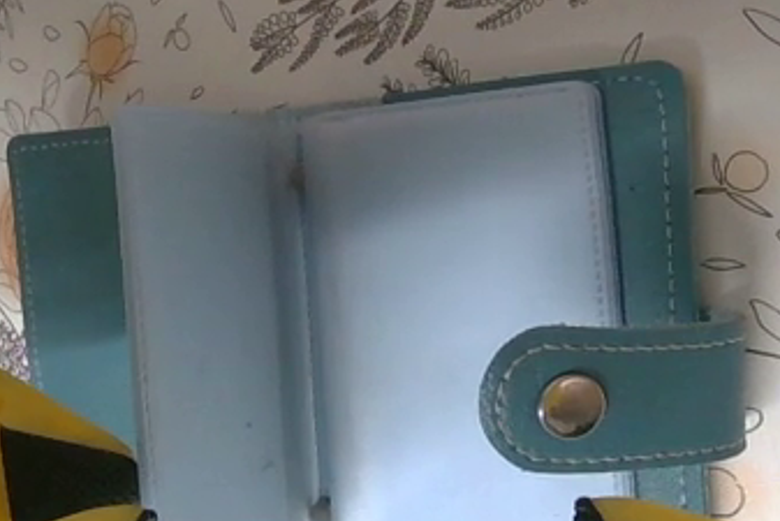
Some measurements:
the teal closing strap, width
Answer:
2.1 cm.
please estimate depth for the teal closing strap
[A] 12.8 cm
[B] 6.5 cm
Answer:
[A]
